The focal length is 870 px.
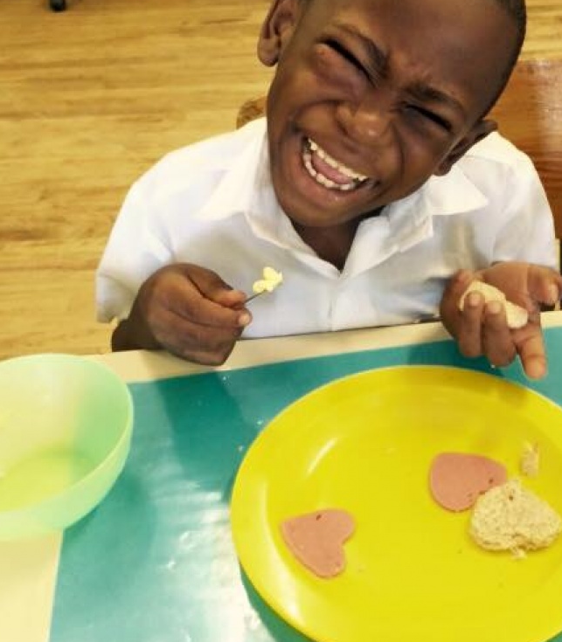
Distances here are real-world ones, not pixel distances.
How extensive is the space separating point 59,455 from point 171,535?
161 millimetres

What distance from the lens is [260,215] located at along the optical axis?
1.00m

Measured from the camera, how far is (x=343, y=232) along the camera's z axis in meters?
1.05

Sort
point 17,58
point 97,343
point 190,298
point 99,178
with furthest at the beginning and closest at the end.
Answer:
1. point 17,58
2. point 99,178
3. point 97,343
4. point 190,298

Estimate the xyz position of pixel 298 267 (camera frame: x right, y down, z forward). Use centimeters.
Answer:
(2, -6, 106)

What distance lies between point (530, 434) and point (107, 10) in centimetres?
324

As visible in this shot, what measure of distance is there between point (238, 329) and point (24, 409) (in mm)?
216

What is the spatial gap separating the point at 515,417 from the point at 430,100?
0.31m

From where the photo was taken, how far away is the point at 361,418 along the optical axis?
84 centimetres

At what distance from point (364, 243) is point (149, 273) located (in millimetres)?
261

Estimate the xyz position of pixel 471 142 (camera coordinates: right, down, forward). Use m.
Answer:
(0.20, -0.18, 0.88)

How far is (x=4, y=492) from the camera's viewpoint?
821 mm

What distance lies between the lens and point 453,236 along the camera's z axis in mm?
1086

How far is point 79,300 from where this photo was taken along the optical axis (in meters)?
2.21

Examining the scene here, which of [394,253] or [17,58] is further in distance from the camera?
[17,58]

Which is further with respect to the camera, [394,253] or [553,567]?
[394,253]

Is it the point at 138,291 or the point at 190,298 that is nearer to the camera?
the point at 190,298

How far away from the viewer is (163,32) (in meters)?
3.39

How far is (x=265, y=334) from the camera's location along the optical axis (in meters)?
1.09

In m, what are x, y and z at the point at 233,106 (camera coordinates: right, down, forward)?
(-0.16, -0.72, 2.90)

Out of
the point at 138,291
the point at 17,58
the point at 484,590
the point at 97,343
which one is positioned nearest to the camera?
the point at 484,590

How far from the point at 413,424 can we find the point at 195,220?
1.27 ft

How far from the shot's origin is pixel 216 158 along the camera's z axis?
3.46 ft
